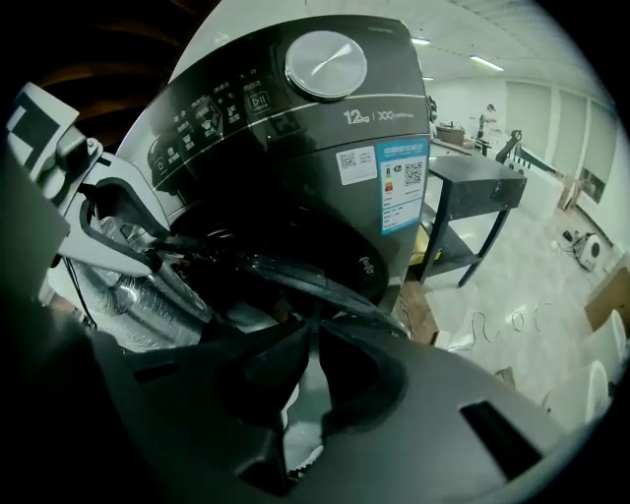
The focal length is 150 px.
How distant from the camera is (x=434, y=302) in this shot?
0.807m

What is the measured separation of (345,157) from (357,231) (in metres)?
0.090

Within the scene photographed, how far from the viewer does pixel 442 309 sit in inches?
29.90

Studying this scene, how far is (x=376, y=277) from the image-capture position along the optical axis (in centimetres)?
26.7

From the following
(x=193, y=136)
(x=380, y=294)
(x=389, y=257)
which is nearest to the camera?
(x=193, y=136)

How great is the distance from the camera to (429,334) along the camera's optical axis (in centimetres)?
50.7

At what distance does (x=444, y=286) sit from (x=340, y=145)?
122.7 cm

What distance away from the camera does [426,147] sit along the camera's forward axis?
4.71 inches

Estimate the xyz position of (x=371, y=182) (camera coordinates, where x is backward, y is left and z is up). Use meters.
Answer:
(-0.142, -0.061, 0.072)

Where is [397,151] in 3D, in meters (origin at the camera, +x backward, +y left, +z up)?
(-0.123, -0.086, 0.102)

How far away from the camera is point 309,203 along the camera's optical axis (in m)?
0.156

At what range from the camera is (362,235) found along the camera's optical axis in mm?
187

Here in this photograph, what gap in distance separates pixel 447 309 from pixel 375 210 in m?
1.096

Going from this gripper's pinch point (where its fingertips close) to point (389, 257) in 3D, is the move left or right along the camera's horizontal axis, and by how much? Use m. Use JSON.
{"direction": "right", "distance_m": 0.129}

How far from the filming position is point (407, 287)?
2.265ft

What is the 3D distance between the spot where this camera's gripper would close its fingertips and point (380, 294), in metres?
0.260

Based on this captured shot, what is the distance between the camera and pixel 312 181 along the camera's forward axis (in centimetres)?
14.1

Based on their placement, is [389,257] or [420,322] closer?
[389,257]

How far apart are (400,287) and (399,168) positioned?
26.9cm

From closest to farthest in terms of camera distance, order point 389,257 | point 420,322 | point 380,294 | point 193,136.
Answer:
1. point 193,136
2. point 389,257
3. point 380,294
4. point 420,322

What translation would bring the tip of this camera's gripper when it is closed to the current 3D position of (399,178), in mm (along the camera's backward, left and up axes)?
(-35, -102, 133)

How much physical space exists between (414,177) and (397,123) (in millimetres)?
65

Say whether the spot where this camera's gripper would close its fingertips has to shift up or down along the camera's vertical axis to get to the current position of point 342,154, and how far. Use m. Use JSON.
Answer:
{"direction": "up", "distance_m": 0.145}

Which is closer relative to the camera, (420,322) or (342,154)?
(342,154)

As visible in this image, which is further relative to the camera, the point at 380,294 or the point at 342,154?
the point at 380,294

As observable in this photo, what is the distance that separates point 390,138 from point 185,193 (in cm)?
23.1

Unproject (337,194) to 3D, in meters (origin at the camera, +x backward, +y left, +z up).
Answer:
(-0.150, -0.025, 0.060)
